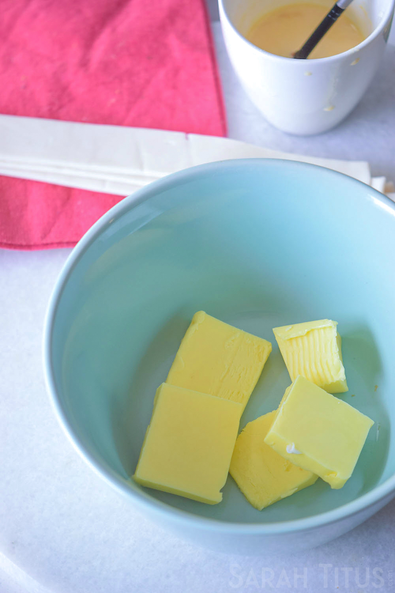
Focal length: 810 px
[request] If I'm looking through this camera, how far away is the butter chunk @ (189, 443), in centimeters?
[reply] 37.7 centimeters
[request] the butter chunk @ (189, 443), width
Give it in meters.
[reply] 0.041 meters
